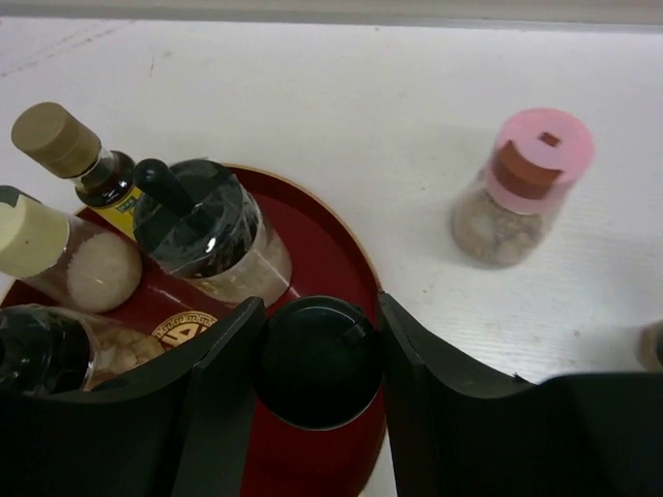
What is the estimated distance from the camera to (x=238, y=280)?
0.239 m

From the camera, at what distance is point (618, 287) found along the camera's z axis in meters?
0.277

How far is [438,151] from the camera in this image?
13.12 inches

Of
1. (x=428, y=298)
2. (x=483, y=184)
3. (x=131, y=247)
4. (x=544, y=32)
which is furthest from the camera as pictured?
(x=544, y=32)

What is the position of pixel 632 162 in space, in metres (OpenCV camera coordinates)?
(0.229, -0.069, 0.308)

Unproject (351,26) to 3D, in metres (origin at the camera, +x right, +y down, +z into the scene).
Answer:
(0.018, -0.221, 0.396)

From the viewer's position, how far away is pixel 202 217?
0.206 m

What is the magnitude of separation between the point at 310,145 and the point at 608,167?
0.237 meters

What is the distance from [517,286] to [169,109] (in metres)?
0.345

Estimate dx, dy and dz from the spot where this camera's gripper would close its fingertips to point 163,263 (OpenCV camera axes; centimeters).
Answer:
(-8.0, -1.4, 5.3)

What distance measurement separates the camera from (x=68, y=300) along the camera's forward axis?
28.9 cm

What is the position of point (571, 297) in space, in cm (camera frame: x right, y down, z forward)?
(16.4, 3.1, 27.9)

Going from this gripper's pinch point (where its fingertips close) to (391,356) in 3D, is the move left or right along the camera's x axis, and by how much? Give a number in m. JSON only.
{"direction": "right", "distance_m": 0.021}

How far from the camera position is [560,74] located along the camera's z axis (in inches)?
13.56

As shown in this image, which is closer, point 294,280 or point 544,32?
point 294,280

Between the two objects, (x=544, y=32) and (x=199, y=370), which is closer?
(x=199, y=370)

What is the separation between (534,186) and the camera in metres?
0.202

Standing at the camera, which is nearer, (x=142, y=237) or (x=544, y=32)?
(x=142, y=237)

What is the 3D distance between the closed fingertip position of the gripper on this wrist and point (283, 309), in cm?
2.1

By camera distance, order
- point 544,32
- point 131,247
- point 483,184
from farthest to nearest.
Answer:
1. point 544,32
2. point 131,247
3. point 483,184

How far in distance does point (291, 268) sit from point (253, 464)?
0.135m

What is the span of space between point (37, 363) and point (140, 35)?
38.0 cm

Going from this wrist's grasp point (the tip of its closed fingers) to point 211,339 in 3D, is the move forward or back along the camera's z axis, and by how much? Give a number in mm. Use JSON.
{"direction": "back", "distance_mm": 48}

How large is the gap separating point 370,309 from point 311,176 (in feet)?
0.411

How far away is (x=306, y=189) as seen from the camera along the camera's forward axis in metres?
0.305

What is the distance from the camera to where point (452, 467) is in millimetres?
61

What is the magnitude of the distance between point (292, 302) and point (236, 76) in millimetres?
331
